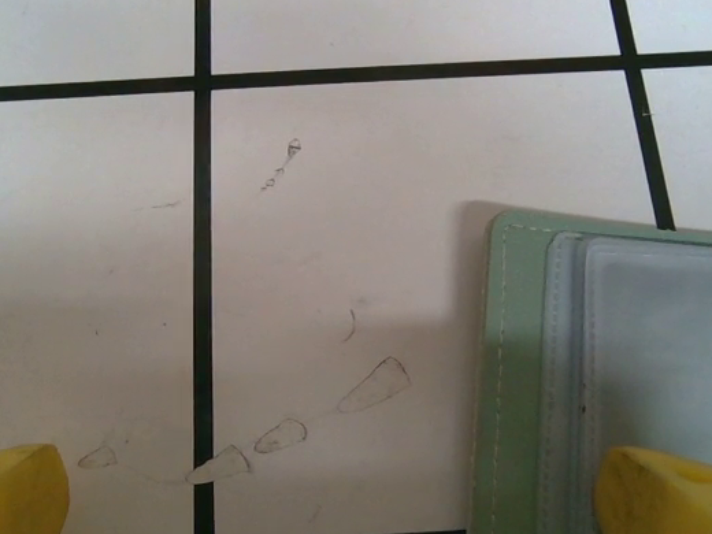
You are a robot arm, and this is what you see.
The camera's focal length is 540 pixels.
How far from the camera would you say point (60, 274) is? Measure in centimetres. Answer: 11.0 cm
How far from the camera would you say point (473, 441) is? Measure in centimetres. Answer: 10.7 cm
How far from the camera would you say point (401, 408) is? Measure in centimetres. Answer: 10.8 cm
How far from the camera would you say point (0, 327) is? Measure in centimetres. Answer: 10.7 cm
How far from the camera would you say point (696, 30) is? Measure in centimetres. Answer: 13.3 cm
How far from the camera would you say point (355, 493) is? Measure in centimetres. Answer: 10.3 cm
